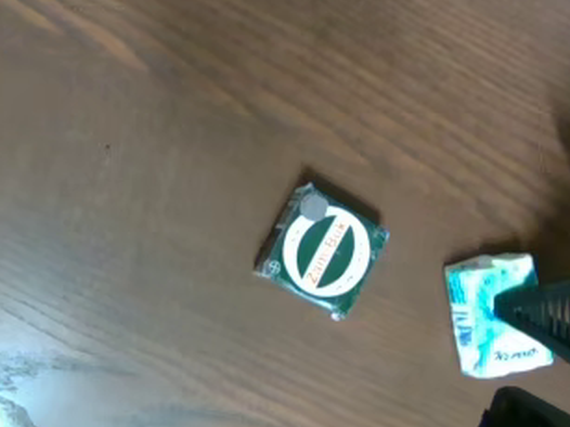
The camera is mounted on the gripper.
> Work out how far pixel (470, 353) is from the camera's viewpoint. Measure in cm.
43
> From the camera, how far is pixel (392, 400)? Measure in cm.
42
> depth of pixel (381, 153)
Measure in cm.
42
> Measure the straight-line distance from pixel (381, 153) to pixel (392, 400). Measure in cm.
17
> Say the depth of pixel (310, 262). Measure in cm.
38
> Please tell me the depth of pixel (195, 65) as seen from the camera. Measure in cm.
39
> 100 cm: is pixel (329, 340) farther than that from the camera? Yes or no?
No.
